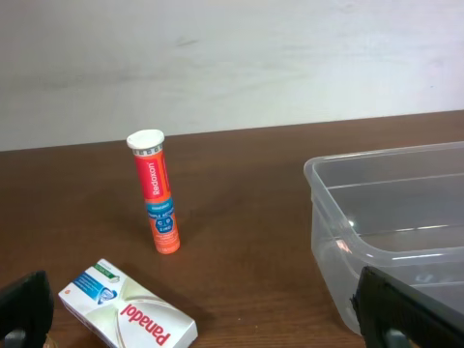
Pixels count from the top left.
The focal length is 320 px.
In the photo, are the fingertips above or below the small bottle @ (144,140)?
below
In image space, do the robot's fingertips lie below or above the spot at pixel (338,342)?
above
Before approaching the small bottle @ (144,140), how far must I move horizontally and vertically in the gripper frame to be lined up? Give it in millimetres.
54 mm to the left / 23 mm down
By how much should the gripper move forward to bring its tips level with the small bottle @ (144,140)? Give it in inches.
7.6 in
